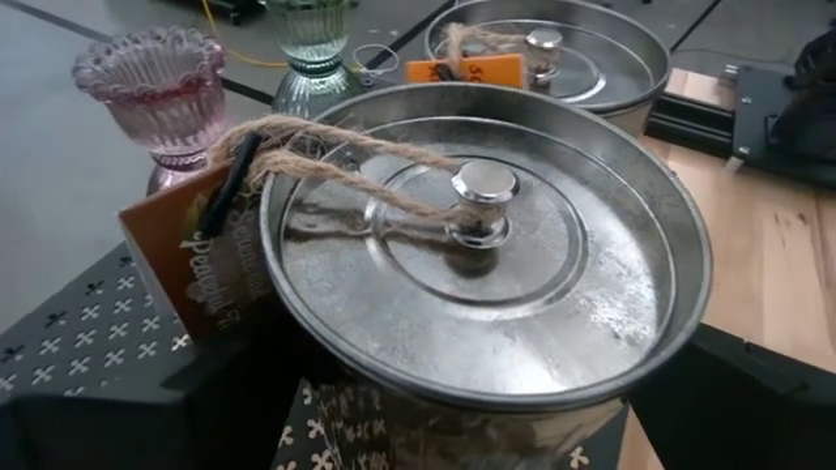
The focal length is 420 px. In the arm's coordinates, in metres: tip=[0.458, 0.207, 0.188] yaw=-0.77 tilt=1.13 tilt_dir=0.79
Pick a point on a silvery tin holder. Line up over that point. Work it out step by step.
Silvery tin holder: at (483, 248)
Going straight down, the gripper lands at: (460, 312)
Gap right in the image ≈ 0.002 m
Gap up in the image ≈ -0.002 m
Image right, in the arm's axes = (cos(yaw), sin(yaw)) = (cos(-0.77), sin(-0.77)) = (0.718, -0.696)
Image up, in the arm's axes = (-sin(yaw), cos(yaw)) = (0.696, 0.718)
Move = gap right * image right + gap up * image up = 0.002 * (0.718, -0.696) + (-0.002) * (0.696, 0.718) = (0.000, -0.003) m
Target = tip + move = (0.458, 0.207) + (0.000, -0.003) = (0.458, 0.204) m
Distance to move = sqrt(0.000^2 + (-0.003)^2) = 0.003 m
Lined up already (within 0.02 m)? 0.003 < 0.02, so yes
